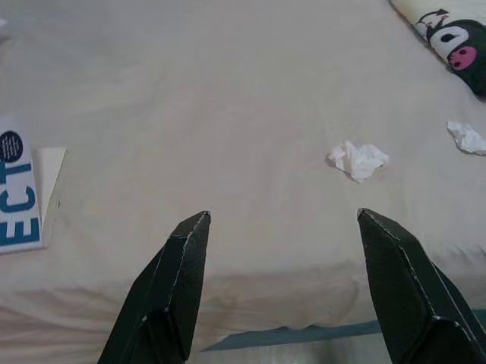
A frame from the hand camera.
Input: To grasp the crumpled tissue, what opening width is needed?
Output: 5.7 cm
